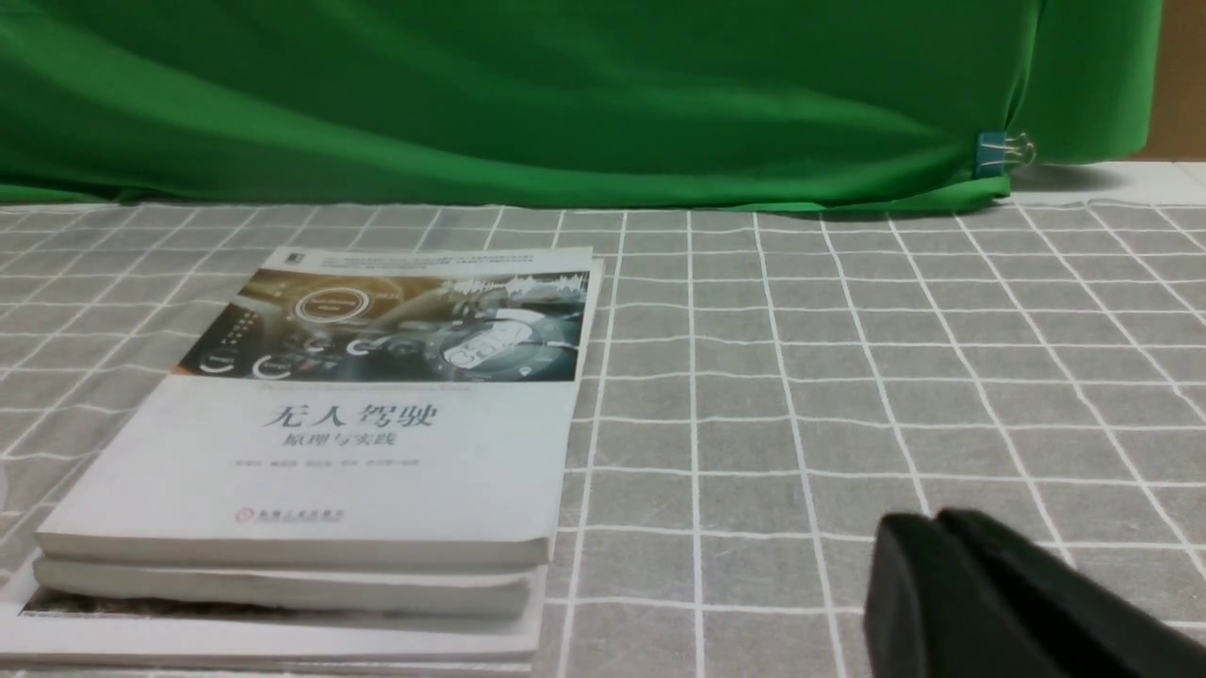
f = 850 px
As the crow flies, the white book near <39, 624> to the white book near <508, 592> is 18.2 centimeters.
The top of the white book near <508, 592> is 2.0 centimeters above the tabletop.
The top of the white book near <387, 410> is 3.7 centimeters above the tabletop.
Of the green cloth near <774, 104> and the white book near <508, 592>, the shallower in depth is the white book.
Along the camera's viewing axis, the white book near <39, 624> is 32.6 centimeters out.
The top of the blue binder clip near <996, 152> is 4.2 centimeters above the tabletop.
